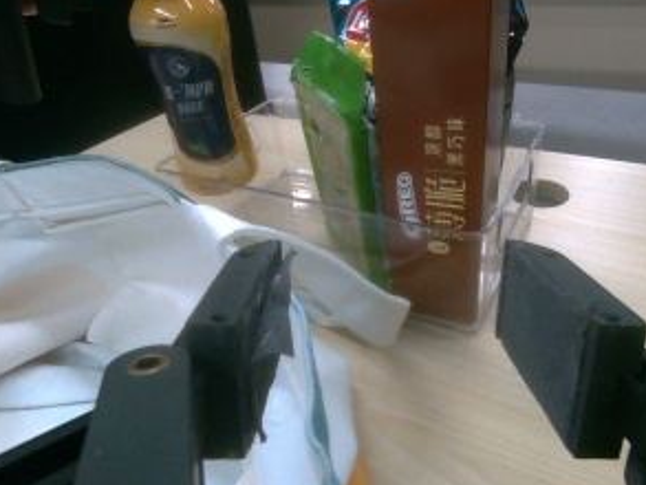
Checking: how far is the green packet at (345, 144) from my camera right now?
26.8 centimeters
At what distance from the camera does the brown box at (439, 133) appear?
22.9 centimeters
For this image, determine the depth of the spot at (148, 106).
150.3 centimeters
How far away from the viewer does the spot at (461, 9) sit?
19.2 centimeters
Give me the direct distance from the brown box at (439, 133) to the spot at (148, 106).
145.1 centimeters
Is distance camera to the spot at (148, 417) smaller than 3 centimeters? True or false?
false
